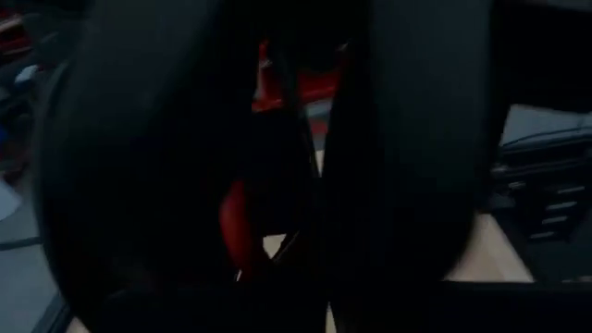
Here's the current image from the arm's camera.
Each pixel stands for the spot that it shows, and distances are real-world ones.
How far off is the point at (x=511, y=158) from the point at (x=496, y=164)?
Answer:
3.3 centimeters
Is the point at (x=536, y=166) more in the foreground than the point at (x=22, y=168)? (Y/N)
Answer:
Y
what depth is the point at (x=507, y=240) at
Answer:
44.3 centimeters
